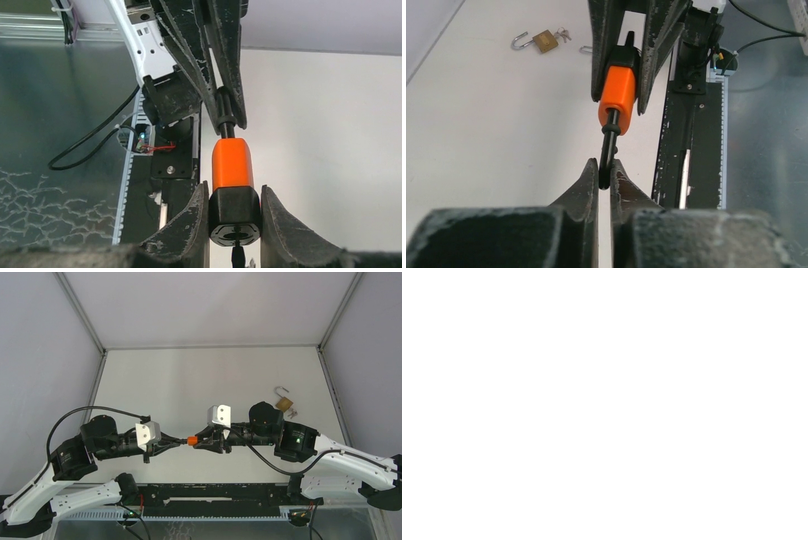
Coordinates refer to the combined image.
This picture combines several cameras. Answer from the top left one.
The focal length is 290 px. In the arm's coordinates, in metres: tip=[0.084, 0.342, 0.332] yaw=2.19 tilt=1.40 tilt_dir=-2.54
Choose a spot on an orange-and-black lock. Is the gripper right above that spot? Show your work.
Orange-and-black lock: at (232, 165)
Spot straight below the gripper: (238, 190)
Gap right in the image ≈ -0.004 m
Gap up in the image ≈ -0.001 m
Image right, in the arm's axes = (cos(yaw), sin(yaw)) = (cos(2.19), sin(2.19)) = (-0.580, 0.814)
Image up, in the arm's axes = (-sin(yaw), cos(yaw)) = (-0.814, -0.580)
Move = gap right × image right + gap up × image up = -0.004 × (-0.580, 0.814) + (-0.001) × (-0.814, -0.580) = (0.003, -0.003) m
Target = tip + move = (0.084, 0.342) + (0.003, -0.003) = (0.087, 0.339) m
Length of the move = √(0.003² + (-0.003)²) = 0.004 m
Lined up (within 0.02 m)? 0.004 < 0.02, so yes
